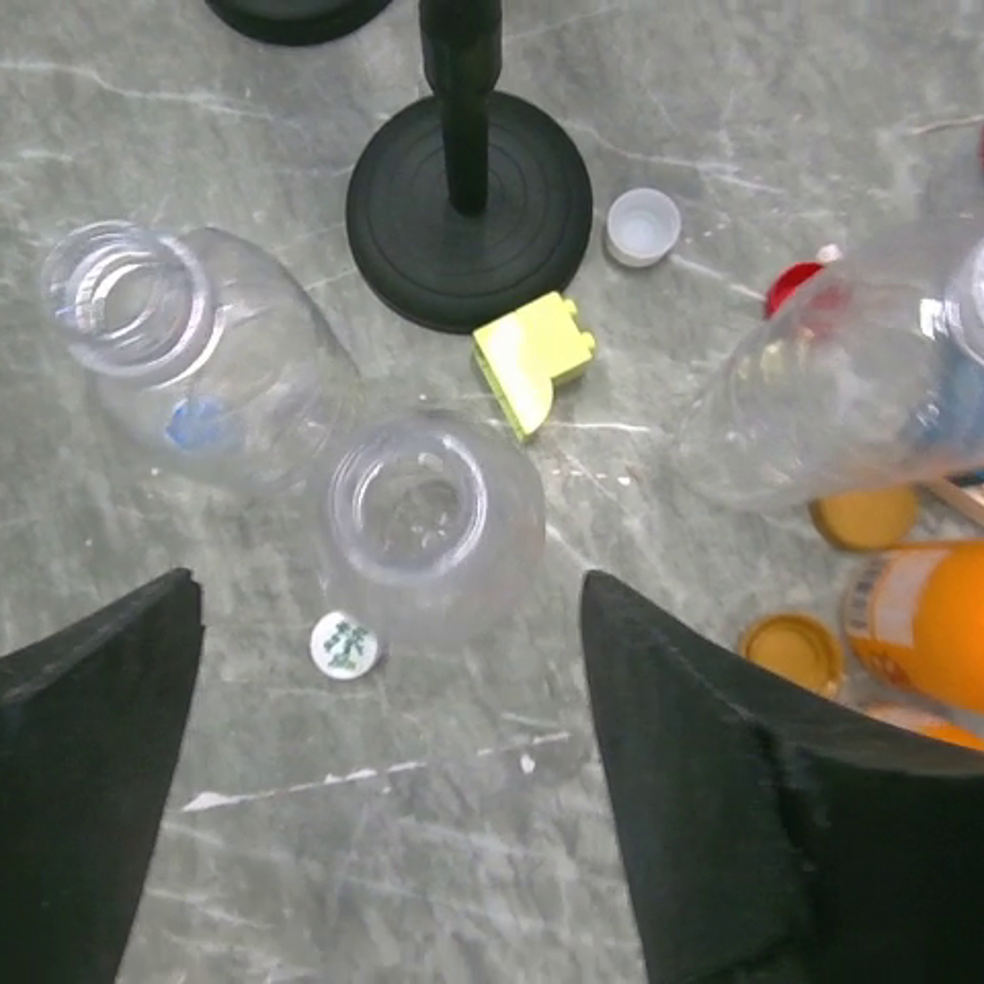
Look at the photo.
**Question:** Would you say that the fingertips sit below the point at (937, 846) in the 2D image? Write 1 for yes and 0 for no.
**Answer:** 0

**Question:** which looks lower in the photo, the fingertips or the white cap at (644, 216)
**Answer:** the fingertips

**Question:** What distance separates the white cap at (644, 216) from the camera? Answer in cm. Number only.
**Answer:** 34.7

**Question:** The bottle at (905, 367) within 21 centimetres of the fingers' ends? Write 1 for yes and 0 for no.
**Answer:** 1

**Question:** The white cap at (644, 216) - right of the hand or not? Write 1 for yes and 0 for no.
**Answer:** 1

